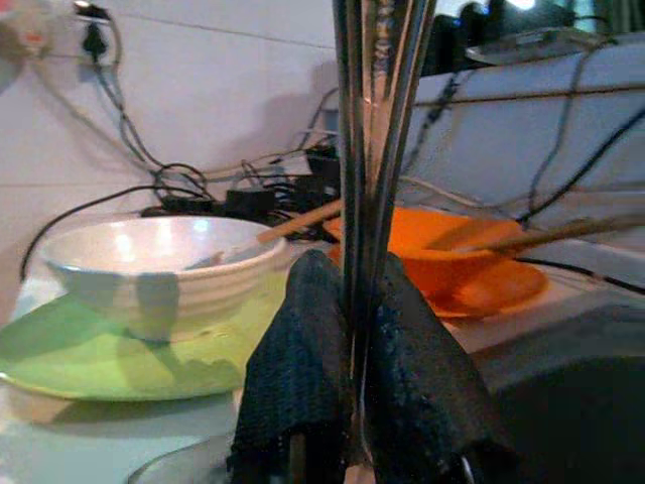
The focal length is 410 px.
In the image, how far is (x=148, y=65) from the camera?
2.170 ft

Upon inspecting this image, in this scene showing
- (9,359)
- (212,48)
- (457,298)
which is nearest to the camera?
(9,359)

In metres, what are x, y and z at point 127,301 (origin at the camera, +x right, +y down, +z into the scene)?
(-0.111, 0.036, 0.229)

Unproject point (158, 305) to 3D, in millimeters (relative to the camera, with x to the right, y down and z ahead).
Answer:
(-94, 38, 232)

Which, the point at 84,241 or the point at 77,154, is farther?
the point at 77,154

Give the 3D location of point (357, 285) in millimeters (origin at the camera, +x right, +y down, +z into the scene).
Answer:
(7, 9, 78)

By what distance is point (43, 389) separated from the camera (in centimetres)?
21.2

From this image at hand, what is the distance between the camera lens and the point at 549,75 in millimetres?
433

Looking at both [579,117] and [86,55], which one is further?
[86,55]

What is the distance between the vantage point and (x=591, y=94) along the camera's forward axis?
40.2 cm

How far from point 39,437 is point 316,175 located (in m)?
0.553

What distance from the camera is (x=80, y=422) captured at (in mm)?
202

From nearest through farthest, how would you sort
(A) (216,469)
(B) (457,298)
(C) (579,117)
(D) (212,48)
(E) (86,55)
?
1. (A) (216,469)
2. (B) (457,298)
3. (C) (579,117)
4. (E) (86,55)
5. (D) (212,48)

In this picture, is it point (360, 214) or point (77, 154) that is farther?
point (77, 154)

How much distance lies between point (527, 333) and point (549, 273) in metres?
0.141

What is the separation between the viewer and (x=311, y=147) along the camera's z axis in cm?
73.5

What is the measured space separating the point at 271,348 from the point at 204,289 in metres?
0.178

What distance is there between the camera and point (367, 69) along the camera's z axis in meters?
0.071

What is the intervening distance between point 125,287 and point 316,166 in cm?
50.8

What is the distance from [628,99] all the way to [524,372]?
0.289m

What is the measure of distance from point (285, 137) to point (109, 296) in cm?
63.9

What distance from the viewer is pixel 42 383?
8.53 inches

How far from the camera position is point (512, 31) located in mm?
549
